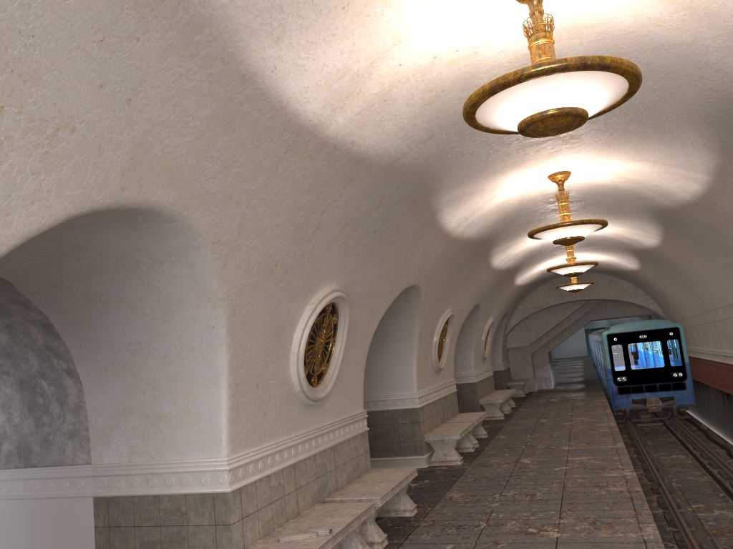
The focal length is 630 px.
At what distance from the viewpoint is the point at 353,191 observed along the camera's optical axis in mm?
5607

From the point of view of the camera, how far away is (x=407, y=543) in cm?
636

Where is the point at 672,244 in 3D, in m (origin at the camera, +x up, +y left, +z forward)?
(0.56, -5.74, 11.90)

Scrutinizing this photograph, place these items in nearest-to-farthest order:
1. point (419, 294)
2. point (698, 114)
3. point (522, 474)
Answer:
point (698, 114), point (522, 474), point (419, 294)

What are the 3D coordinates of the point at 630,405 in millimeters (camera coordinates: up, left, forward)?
(-3704, -7438, 17899)

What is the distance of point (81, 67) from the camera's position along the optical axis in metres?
2.71

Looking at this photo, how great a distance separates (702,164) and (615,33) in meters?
3.22

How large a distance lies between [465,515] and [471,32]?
529cm

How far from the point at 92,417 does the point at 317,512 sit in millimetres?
2183

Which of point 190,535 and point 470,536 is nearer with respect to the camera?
point 190,535

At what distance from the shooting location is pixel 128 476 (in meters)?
5.16

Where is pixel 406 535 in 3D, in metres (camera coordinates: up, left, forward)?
(-2.74, -0.42, 6.66)

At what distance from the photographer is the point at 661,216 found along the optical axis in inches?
402

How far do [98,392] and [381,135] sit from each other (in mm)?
3161

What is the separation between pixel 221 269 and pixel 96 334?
4.53ft

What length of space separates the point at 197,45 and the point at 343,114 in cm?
154

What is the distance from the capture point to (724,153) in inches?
252

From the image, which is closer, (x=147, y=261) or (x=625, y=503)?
(x=147, y=261)

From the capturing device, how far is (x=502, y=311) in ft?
63.7

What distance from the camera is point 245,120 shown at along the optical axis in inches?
149

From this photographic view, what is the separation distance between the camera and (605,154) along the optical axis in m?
7.48

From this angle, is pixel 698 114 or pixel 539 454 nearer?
pixel 698 114

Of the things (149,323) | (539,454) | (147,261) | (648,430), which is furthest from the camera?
(648,430)
